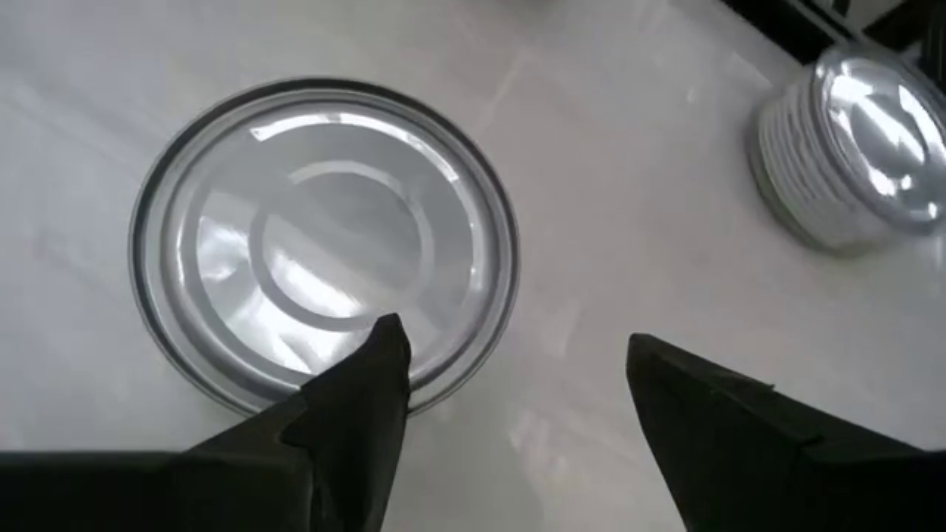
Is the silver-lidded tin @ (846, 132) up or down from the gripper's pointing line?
You'd move up.
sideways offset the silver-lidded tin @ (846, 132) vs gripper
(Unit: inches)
About 5.3 in to the right, I think.
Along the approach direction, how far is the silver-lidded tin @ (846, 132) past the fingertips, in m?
0.100 m forward.
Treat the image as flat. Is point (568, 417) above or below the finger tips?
Point (568, 417) appears below the finger tips in the image.
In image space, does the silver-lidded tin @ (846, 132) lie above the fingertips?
Yes.
